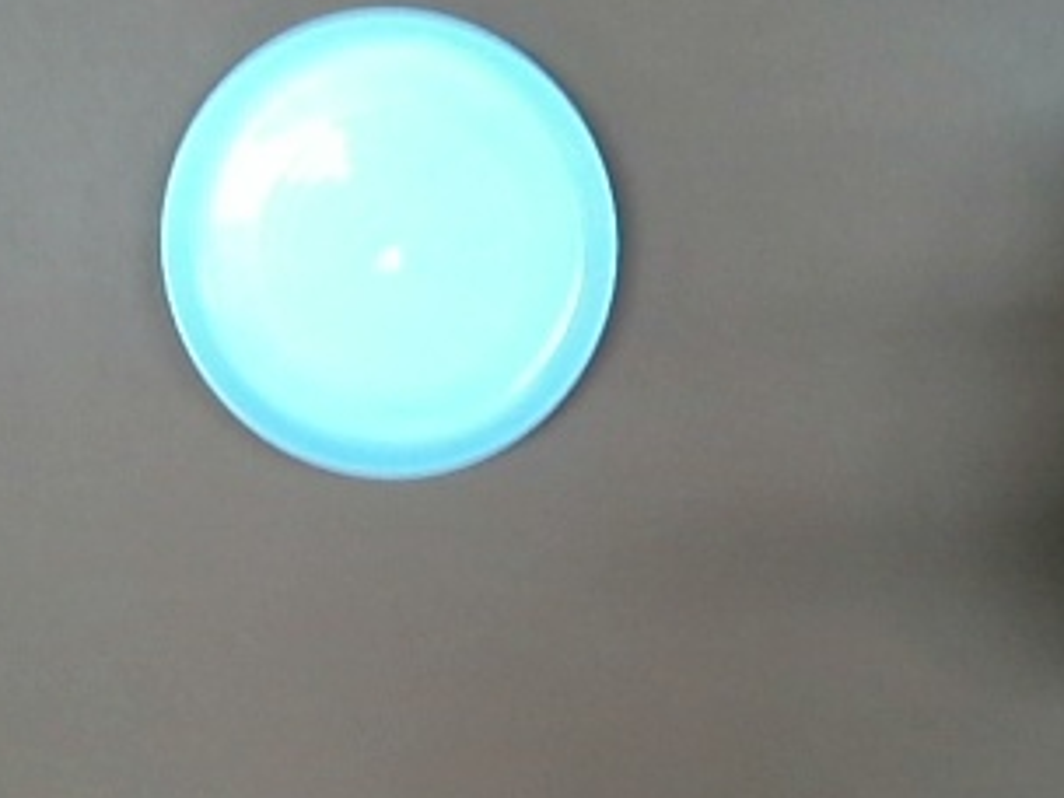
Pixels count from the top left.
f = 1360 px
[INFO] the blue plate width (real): 0.185 m
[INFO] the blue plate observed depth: 0.557 m
